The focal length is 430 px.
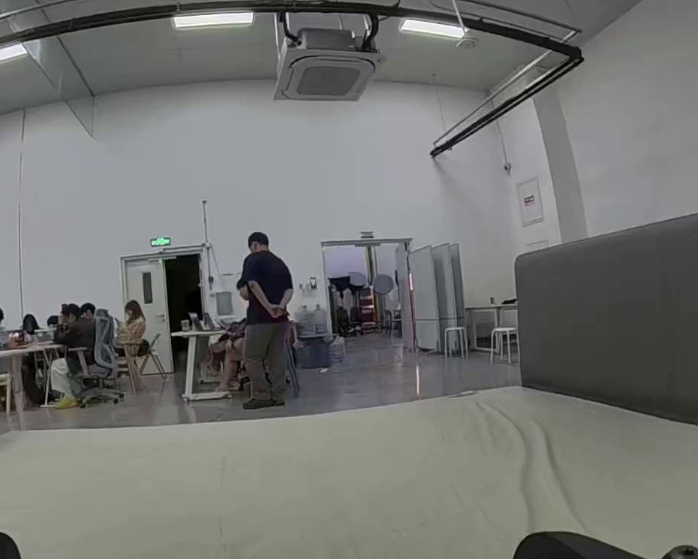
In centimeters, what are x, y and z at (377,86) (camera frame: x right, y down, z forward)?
(68.9, -388.2, 820.7)

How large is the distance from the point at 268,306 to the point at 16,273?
5.45 metres

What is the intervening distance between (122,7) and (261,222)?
4.19m

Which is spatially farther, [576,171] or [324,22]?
[576,171]

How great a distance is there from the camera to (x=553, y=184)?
751.7 centimetres

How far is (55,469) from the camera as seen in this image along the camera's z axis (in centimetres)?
81.9

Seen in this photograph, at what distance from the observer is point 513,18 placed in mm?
5722

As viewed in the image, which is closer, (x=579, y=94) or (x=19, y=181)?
(x=19, y=181)

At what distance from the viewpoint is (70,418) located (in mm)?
3378

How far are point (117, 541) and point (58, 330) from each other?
442.6 cm

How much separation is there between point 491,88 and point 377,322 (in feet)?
18.76

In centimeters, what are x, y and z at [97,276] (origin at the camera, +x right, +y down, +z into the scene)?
(-422.4, -12.0, 640.3)

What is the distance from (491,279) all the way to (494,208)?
1.48m

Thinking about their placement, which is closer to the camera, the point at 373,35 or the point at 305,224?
the point at 373,35

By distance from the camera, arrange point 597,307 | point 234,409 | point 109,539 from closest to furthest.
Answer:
point 109,539 < point 597,307 < point 234,409

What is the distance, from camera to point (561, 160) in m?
7.64

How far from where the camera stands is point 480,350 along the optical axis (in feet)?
23.48

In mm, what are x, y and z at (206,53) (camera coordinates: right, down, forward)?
(-2205, -3883, 6358)

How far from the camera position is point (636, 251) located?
104.8cm

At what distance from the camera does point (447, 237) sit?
8.29 m

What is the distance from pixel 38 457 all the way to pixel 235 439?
0.58 m

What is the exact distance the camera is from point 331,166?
7.78 meters

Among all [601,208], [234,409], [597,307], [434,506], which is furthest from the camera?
[601,208]
